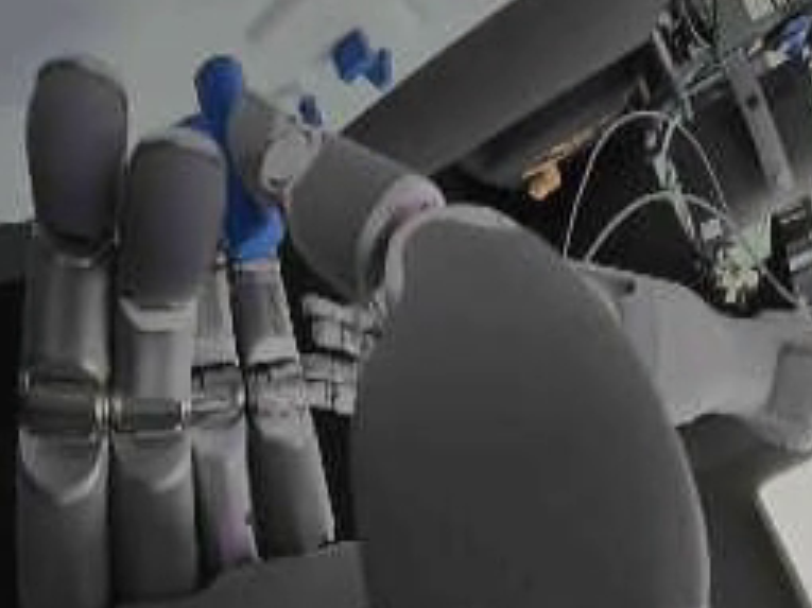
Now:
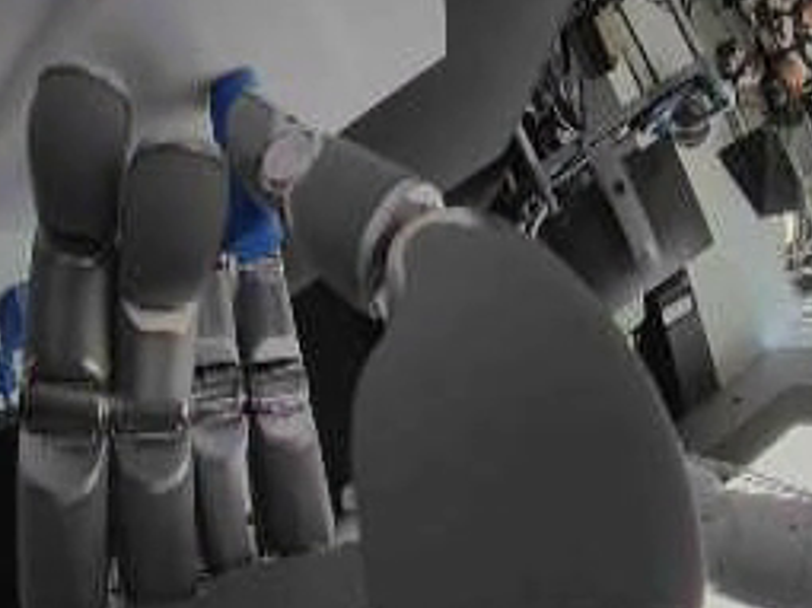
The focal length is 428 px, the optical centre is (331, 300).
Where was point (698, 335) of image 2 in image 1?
out of view
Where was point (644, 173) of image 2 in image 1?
[777, 91]
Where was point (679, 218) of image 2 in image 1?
[810, 142]
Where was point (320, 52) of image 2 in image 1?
out of view
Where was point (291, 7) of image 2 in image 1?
out of view
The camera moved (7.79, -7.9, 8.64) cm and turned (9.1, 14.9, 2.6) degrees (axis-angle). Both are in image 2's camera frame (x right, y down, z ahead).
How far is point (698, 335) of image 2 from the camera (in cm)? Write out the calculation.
Match in image 1: out of view, so can't triangulate
Estimated depth ≈ 262.1 cm
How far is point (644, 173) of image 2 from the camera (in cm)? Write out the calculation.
Match in image 1: (777, 91)
Lens distortion: too large to triangulate
Estimated depth ≈ 105.2 cm
